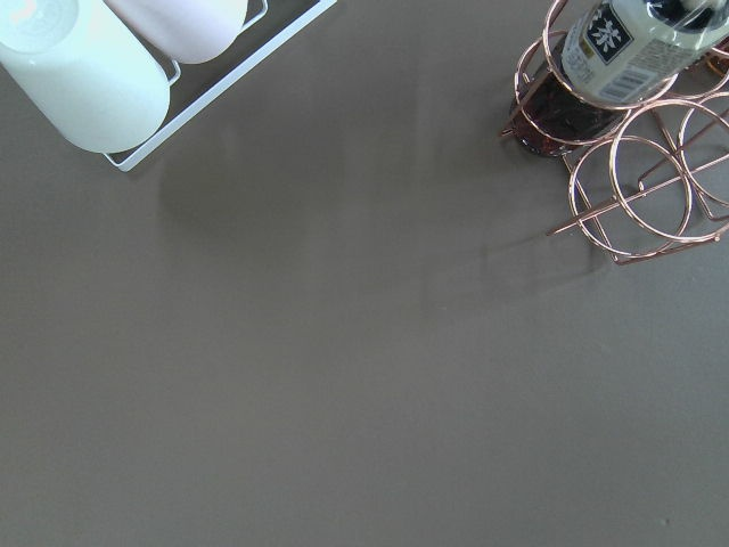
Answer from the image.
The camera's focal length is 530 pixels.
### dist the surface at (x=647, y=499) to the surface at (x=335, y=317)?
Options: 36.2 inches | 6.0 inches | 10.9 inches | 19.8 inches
10.9 inches

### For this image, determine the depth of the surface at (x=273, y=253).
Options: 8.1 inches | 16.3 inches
16.3 inches

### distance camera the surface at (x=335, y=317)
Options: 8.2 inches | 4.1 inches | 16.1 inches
16.1 inches

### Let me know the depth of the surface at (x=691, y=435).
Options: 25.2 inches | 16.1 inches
16.1 inches

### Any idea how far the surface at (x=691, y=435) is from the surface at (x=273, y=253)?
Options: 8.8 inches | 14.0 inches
14.0 inches

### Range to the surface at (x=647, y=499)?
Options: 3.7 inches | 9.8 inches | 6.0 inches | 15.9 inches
15.9 inches

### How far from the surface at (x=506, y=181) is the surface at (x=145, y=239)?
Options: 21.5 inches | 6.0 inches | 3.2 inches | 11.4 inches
11.4 inches

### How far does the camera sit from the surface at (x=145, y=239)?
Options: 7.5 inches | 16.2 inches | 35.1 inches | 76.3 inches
16.2 inches

